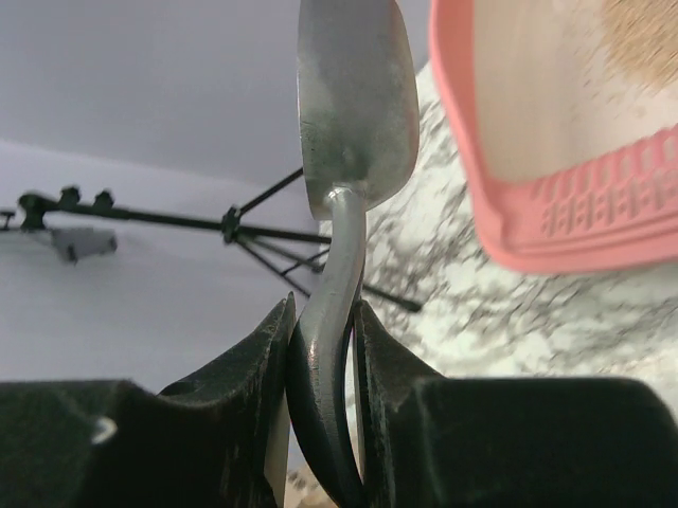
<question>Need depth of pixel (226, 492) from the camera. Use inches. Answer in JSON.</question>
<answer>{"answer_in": 2.5}</answer>
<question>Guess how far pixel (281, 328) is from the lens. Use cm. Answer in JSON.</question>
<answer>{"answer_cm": 11.5}</answer>
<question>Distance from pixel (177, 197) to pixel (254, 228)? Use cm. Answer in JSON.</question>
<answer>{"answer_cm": 31.9}</answer>
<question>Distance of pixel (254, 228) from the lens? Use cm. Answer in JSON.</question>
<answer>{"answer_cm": 67.4}</answer>
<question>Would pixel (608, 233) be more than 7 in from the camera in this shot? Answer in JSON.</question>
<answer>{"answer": true}</answer>
